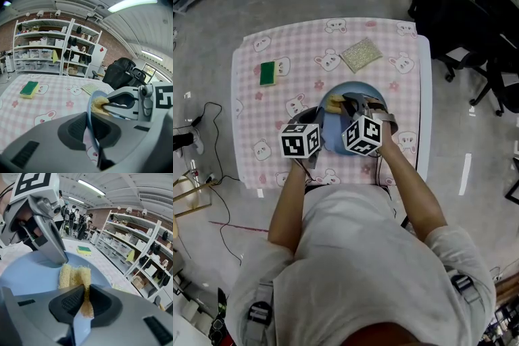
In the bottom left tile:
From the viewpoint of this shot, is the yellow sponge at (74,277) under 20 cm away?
Yes

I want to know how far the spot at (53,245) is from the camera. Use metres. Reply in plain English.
From where the picture was taken, the spot at (53,245) is about 0.084 m away.

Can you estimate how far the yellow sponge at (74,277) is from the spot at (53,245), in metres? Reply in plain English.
distance from the spot at (53,245) to the yellow sponge at (74,277) is roughly 0.073 m

